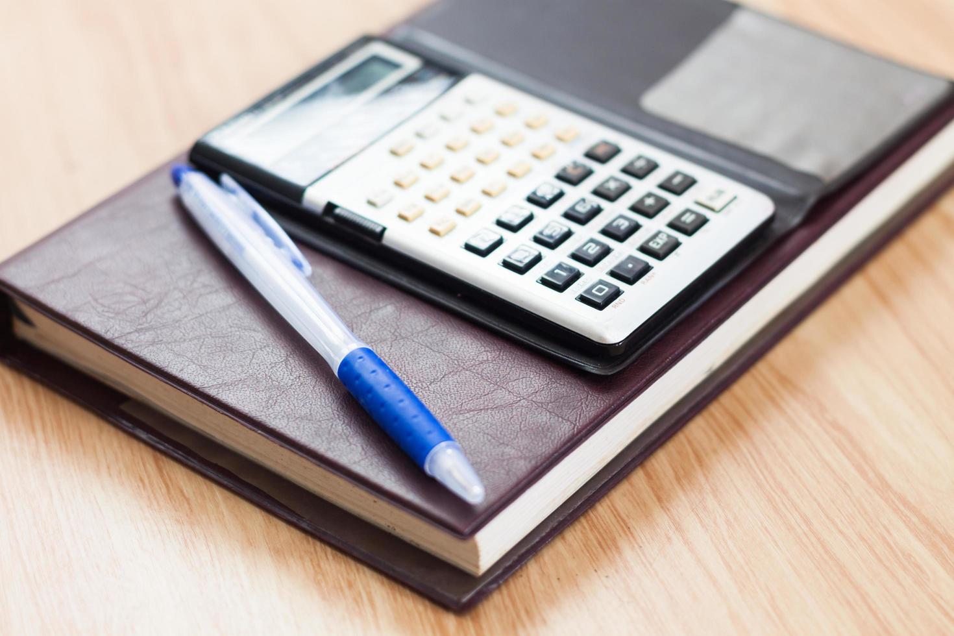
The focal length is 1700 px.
Q: Let me know the depth of the blue rubber pen grip @ x=391, y=403. Measure in m. A rough figure will do.
A: Roughly 0.39 meters
Q: For a two-finger grasp, how wide is the transparent pen barrel @ x=268, y=272? Measure in m. A rough figure will do.
A: Roughly 0.01 meters
Q: Quick check: width of the blue rubber pen grip @ x=391, y=403? Measure in m. A rough figure will do.
A: Roughly 0.01 meters
Q: Depth to the calculator @ x=491, y=195, please. Measure in m. A rough figure will do.
A: Roughly 0.44 meters
Q: Planning a pinch grasp on the ballpoint pen @ x=320, y=324: how wide is it? Measure in m. A rough figure will do.
A: Roughly 0.01 meters
